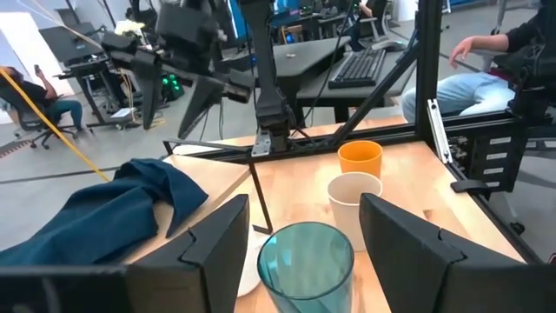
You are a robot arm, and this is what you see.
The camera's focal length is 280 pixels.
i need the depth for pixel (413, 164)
633 millimetres.

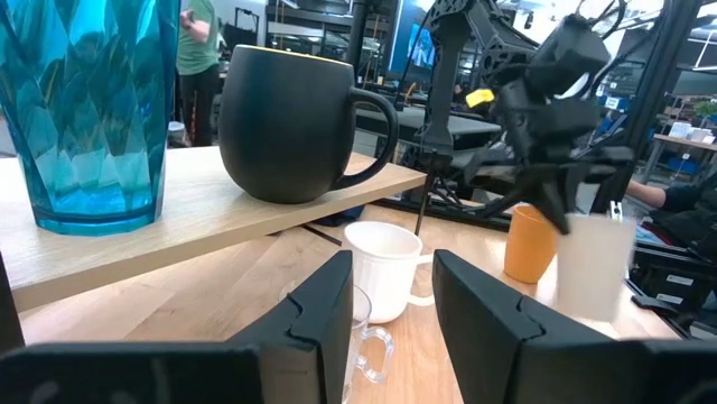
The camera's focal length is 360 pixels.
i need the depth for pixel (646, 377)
37 millimetres.

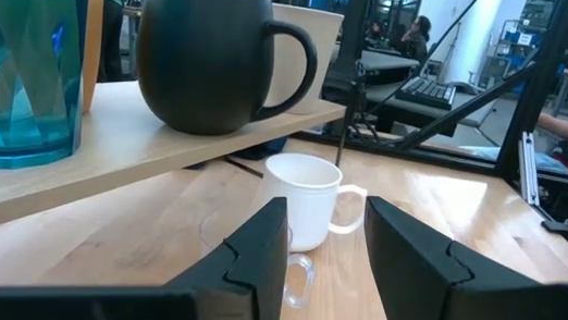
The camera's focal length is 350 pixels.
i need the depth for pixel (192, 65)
233 millimetres.

